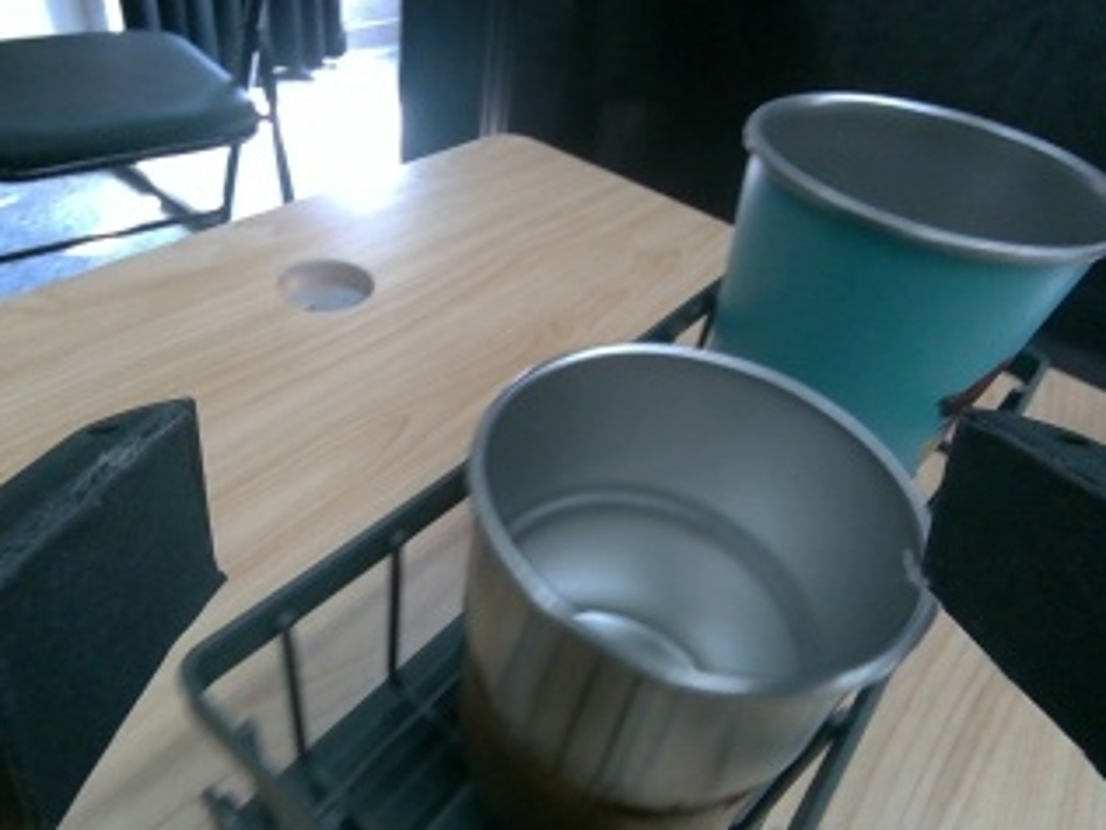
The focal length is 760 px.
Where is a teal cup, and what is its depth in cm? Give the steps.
Pixel: (936, 257)
Opposite edges: (751, 163), (1031, 336)
Apparent size = √((1031 - 751)² + (336 - 163)²) = 329 px
Actual size ≈ 7.1 cm
Distance = focal length · actual size / apparent size = 760 · 7.1 / 329 = 16.4 cm
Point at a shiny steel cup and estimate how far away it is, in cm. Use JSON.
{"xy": [694, 593], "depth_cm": 18.5}
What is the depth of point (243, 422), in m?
0.310
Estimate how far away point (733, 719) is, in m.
0.103
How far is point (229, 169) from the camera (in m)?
1.234
